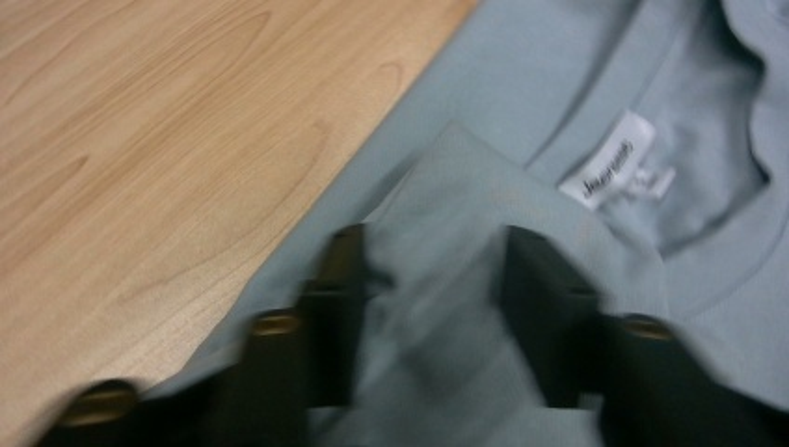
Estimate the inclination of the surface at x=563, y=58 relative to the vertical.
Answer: 84 degrees
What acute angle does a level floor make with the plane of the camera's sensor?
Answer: 20 degrees
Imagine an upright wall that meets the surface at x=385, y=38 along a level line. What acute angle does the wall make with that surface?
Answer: 90 degrees
